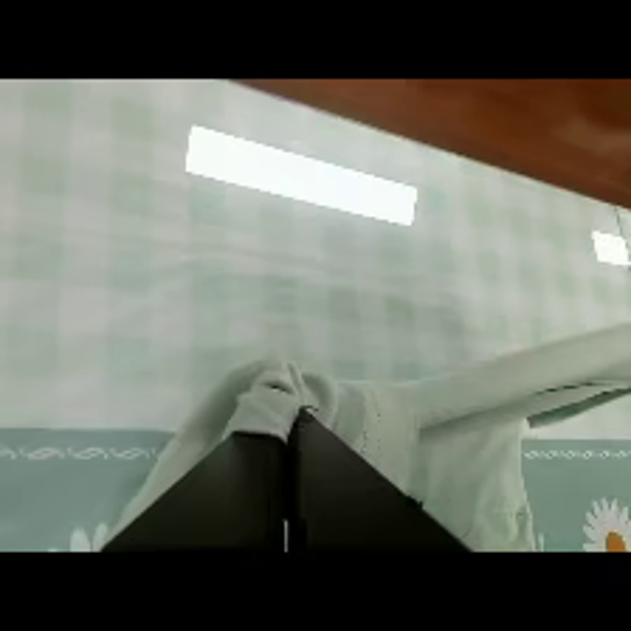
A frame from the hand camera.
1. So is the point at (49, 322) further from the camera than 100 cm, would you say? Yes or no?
No
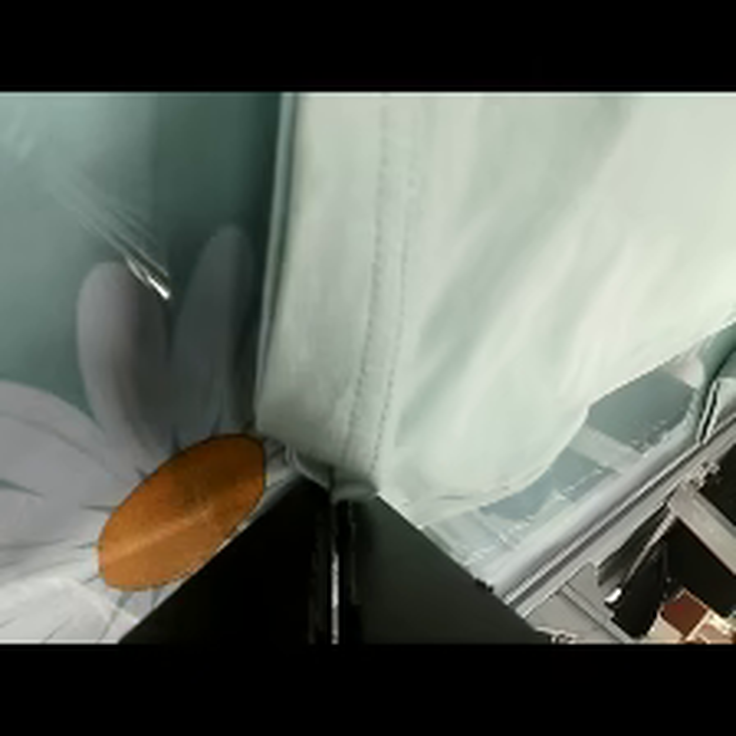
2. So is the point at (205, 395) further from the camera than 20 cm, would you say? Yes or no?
No
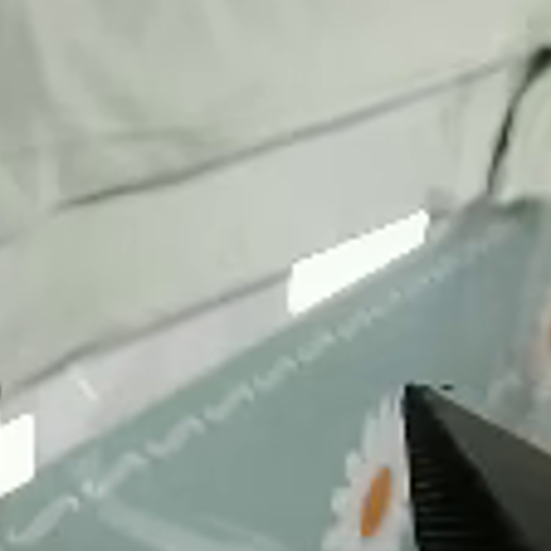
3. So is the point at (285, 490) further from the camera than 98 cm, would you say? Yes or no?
No
